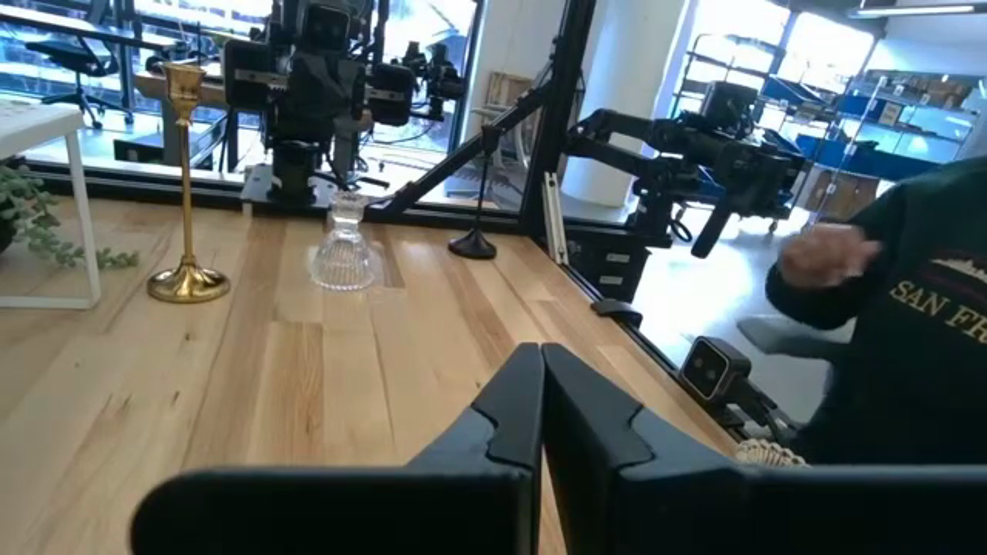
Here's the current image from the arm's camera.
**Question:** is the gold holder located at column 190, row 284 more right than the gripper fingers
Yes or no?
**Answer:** No

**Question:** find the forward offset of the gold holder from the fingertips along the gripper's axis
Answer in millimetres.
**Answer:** About 327 mm along the axis.

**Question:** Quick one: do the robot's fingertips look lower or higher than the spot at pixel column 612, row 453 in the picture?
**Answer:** The robot's fingertips are higher in the picture.

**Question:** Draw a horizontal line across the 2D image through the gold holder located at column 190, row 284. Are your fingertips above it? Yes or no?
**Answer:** No.

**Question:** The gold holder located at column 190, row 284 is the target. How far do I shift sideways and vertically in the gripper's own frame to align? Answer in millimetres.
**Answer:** Move the gripper 291 mm left and 100 mm down.

